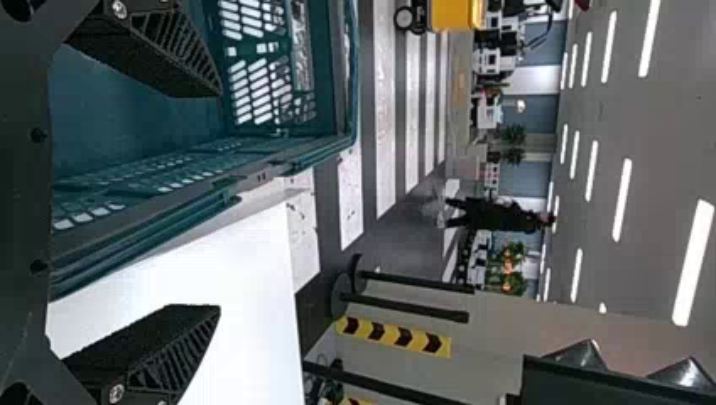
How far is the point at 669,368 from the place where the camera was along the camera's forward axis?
1.463 m

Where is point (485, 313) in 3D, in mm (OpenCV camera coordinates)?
(920, 814, 2641)

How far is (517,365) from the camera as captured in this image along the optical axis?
2.150m

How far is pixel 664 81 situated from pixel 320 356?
492.7 centimetres

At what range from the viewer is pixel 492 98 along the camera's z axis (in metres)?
8.389

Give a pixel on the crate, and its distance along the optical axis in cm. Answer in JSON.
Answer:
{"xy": [203, 181], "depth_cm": 22.0}

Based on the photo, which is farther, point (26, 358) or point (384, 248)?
point (384, 248)

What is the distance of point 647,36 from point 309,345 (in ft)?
19.001

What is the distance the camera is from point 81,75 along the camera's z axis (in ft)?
0.895

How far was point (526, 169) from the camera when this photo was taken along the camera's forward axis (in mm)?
13490

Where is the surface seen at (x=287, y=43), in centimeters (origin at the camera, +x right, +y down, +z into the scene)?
(-7.0, -15.7, 36.3)

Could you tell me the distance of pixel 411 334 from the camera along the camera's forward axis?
7.780 ft

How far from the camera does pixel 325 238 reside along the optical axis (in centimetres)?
233.0

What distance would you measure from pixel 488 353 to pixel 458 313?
0.304m

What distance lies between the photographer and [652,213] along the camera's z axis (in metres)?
4.256

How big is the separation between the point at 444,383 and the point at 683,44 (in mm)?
4377

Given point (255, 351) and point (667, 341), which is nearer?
point (255, 351)

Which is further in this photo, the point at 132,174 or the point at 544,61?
the point at 544,61
